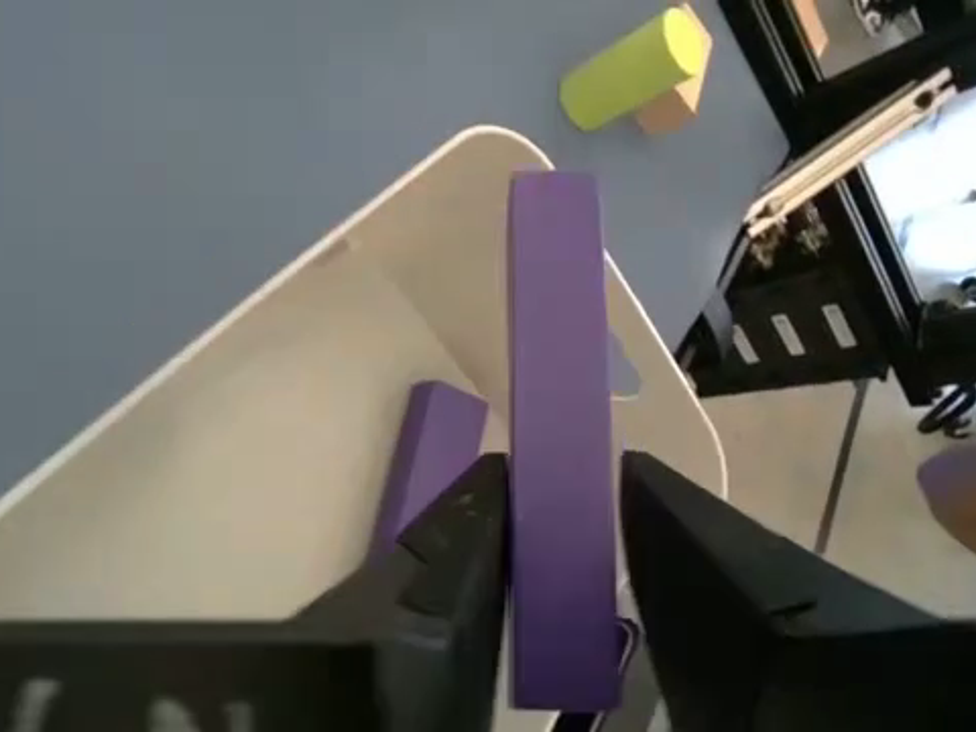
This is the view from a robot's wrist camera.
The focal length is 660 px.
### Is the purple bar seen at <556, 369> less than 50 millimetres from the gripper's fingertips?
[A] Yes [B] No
A

